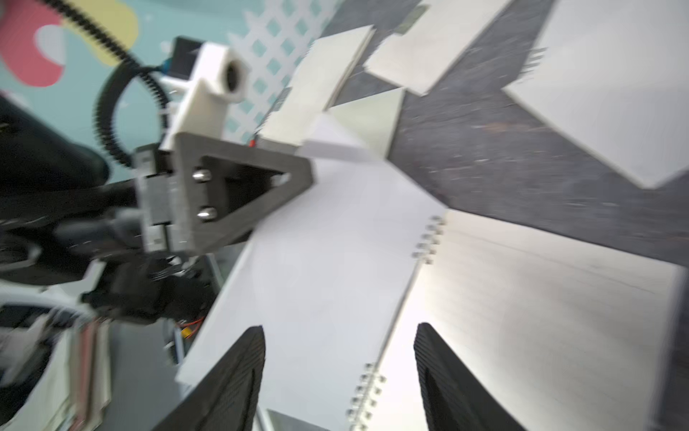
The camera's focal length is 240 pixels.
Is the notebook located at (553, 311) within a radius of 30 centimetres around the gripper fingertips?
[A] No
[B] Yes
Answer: B
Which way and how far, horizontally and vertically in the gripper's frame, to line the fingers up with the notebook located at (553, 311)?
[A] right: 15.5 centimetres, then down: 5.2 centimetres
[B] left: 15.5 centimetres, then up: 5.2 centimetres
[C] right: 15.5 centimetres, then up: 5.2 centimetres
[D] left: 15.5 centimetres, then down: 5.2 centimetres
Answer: A
